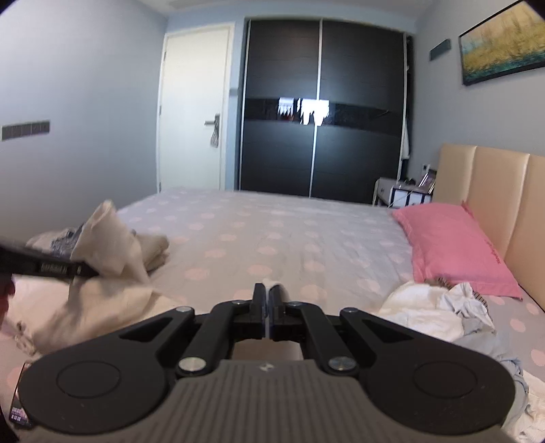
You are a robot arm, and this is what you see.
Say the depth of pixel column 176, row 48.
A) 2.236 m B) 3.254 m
A
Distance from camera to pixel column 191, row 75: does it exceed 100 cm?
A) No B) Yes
B
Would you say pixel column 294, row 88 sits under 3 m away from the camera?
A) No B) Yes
B
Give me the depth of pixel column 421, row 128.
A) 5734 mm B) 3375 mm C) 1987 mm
C
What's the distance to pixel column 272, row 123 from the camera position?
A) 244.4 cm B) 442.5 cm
A
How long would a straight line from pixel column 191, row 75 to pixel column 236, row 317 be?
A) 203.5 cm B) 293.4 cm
B
